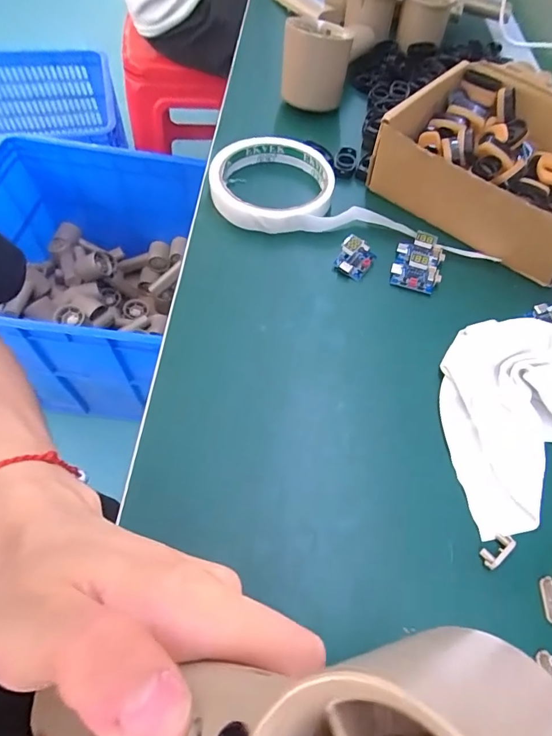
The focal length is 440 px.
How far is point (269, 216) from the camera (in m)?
0.317
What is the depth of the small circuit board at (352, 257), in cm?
30.1
